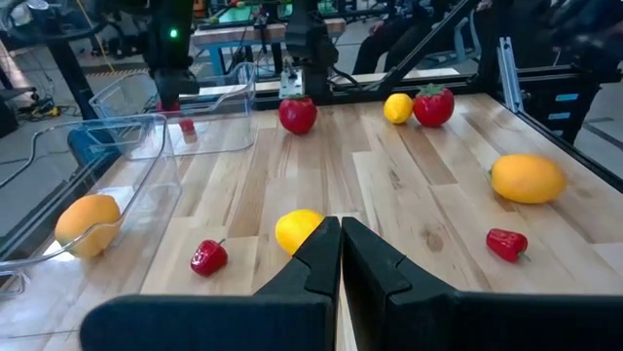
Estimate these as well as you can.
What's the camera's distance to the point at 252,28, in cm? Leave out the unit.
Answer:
149
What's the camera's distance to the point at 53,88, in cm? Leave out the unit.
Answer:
345
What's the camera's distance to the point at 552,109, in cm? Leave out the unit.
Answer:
67
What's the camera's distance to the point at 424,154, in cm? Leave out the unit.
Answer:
48
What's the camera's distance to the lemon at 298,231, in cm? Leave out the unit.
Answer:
31
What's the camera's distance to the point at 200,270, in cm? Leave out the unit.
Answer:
32
